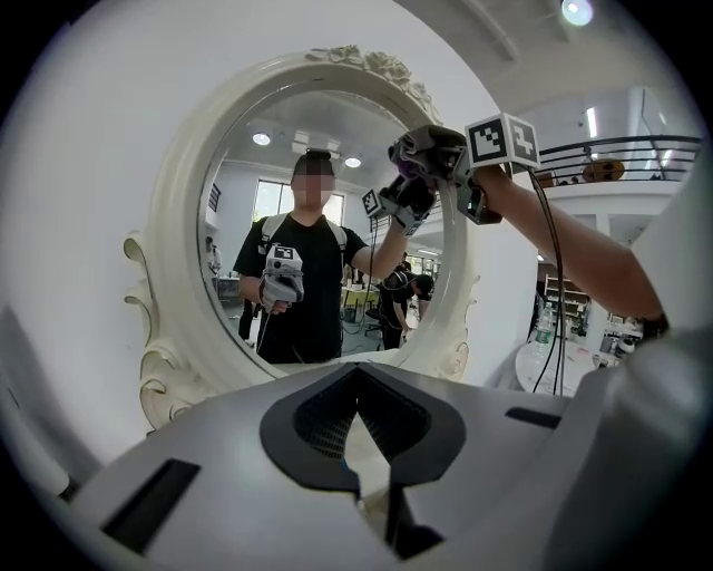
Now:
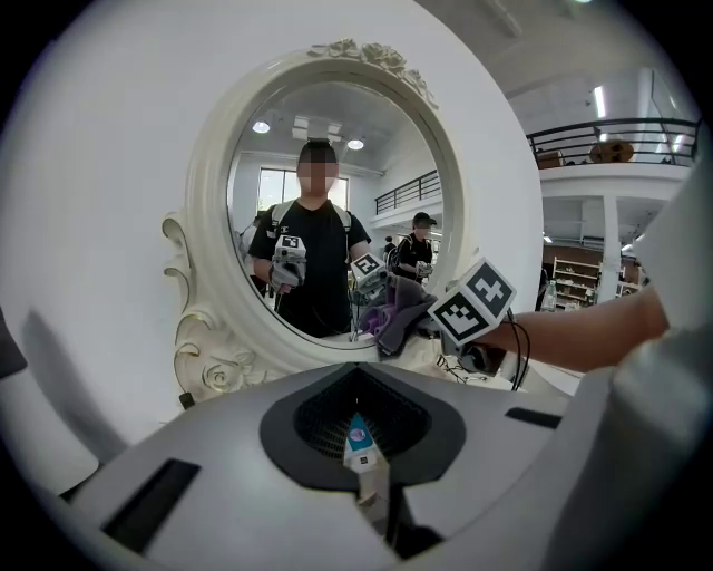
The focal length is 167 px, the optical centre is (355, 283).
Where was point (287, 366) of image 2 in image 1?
hidden
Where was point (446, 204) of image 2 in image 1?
[446, 222]
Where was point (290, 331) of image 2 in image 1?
[263, 373]
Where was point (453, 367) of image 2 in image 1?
hidden
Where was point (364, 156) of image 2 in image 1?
[361, 174]
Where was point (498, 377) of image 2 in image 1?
hidden
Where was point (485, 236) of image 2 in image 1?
[486, 261]
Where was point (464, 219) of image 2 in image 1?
[466, 243]
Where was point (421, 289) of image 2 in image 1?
moved
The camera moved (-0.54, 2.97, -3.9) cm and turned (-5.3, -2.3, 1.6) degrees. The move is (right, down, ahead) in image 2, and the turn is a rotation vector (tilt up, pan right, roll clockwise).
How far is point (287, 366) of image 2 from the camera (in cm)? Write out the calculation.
In image 1: hidden, so can't triangulate
Depth: about 23.0 cm
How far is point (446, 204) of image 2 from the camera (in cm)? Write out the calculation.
In image 1: (446, 222)
Lens distortion: too large to triangulate
Depth: about 37.0 cm
